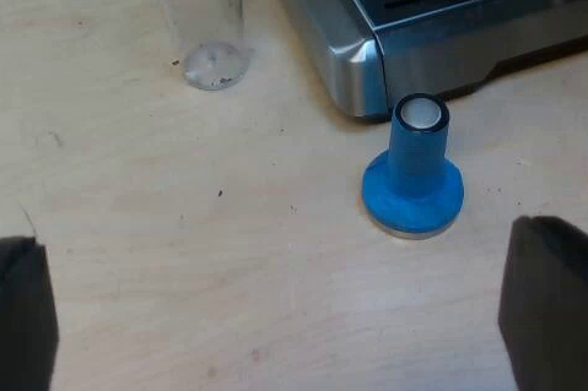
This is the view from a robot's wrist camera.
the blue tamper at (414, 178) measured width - 4 cm
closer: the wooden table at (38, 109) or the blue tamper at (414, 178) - the blue tamper
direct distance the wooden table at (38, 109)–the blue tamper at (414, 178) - 23 cm
